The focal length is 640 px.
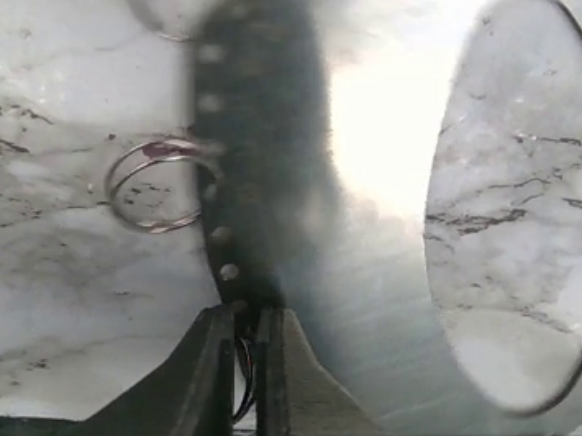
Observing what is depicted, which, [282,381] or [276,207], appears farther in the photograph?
[276,207]

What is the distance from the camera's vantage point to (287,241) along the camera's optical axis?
146mm

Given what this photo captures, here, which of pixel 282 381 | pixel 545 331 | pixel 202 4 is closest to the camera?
pixel 282 381

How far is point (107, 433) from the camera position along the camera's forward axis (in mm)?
77

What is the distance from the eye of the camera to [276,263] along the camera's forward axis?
0.483ft

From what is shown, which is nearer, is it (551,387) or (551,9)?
(551,9)

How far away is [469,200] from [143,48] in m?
0.080

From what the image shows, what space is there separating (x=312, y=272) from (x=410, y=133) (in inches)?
1.52

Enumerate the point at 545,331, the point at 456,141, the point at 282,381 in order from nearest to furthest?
the point at 282,381, the point at 456,141, the point at 545,331

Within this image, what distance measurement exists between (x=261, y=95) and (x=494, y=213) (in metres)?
0.063

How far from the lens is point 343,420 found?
83mm

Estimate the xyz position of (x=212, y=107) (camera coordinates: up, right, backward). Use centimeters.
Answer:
(2.2, -1.6, -13.1)

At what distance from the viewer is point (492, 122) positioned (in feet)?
0.470

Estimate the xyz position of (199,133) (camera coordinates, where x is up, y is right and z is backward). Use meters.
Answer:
(0.017, -0.019, -0.134)

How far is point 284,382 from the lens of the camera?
9.8 centimetres

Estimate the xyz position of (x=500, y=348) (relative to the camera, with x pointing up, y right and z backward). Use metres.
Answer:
(-0.035, 0.056, -0.172)

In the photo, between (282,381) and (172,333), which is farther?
(172,333)

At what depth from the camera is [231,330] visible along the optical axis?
13.3 centimetres

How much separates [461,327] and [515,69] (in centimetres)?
6.6

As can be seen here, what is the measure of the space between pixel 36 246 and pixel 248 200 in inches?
1.86

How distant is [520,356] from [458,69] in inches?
3.26

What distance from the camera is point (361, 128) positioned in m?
0.138

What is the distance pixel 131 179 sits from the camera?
136 millimetres
